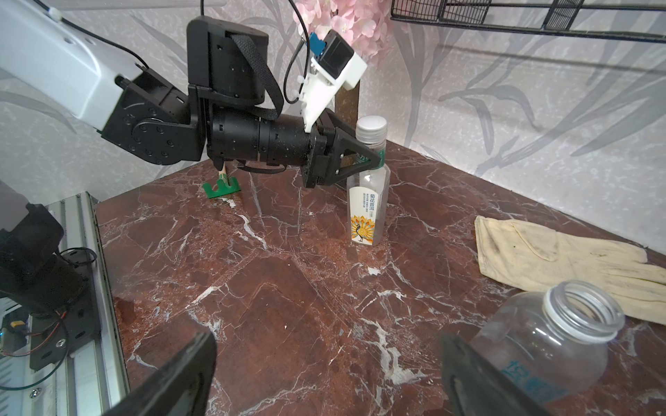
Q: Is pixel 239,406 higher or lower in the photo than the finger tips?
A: Pixel 239,406 is lower in the photo.
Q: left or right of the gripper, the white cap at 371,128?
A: Right, no doubt.
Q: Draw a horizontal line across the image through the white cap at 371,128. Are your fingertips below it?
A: Yes.
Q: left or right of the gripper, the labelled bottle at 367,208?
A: Right, no doubt.
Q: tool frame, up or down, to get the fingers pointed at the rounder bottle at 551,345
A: In gripper coordinates, pointing straight at the rounder bottle at 551,345 requires the gripper to move down.
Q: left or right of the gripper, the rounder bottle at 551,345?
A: Right, no doubt.
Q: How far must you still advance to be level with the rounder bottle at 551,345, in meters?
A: Estimated 0.059 meters.
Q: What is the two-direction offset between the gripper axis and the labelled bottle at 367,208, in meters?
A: It's 0.062 meters to the right and 0.071 meters down in the gripper's frame.
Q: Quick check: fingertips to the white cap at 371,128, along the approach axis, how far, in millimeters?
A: About 244 millimeters.
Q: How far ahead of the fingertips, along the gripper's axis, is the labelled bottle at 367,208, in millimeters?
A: Looks like 260 millimeters.
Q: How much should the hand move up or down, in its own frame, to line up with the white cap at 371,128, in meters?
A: In the end effector's frame, the vertical correction needed to align with the white cap at 371,128 is 0.042 meters up.
